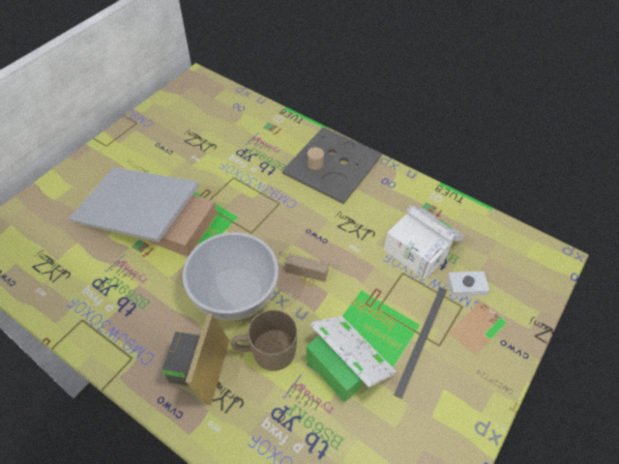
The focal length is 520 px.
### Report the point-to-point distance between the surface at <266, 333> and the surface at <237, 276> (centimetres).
11.7

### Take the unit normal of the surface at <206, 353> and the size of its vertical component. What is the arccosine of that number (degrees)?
78

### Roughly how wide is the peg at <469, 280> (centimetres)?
1.9

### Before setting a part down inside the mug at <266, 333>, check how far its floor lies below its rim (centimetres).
6.4

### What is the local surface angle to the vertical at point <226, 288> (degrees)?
90

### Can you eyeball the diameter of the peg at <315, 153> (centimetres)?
3.3

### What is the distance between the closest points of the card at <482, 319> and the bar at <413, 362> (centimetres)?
2.9

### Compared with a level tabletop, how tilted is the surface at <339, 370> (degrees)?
0

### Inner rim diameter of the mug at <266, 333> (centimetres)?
7.0

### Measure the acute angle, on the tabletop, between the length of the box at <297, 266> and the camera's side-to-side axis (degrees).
16

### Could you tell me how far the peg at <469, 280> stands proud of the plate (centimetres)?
0.7

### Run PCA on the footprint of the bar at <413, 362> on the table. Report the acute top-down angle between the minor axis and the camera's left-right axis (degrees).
26

